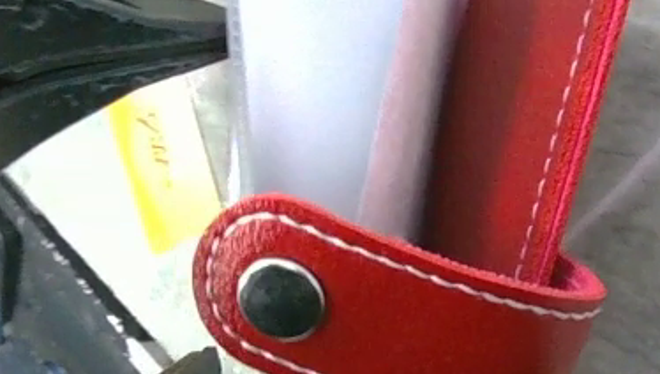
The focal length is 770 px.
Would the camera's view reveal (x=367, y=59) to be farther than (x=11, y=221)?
No

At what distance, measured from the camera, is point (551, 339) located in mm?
88

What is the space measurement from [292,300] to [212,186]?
0.167 m

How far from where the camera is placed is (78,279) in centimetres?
34.0

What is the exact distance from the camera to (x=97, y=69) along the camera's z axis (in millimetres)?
182

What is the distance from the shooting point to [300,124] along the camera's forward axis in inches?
4.75

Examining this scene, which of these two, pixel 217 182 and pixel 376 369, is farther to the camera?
pixel 217 182

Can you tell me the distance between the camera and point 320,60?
118 millimetres

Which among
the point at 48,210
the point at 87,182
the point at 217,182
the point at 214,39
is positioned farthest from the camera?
the point at 48,210

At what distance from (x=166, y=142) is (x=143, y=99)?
1.9 cm

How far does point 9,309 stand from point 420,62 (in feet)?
1.115

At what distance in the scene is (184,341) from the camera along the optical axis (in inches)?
10.98

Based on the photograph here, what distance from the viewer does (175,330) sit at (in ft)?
0.932

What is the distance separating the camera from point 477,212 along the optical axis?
0.112 m

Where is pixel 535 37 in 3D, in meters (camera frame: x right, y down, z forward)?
(0.028, -0.020, 0.106)

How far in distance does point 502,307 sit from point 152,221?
215 mm

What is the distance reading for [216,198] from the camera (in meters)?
0.251

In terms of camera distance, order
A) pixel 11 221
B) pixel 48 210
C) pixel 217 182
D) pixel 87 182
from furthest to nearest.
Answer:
pixel 11 221, pixel 48 210, pixel 87 182, pixel 217 182

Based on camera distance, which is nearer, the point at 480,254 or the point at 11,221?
the point at 480,254

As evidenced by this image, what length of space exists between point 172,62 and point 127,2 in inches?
0.69

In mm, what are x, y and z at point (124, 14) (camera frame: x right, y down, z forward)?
(-46, -38, 180)

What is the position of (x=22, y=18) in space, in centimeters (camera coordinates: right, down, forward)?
(-5.9, -3.2, 15.5)
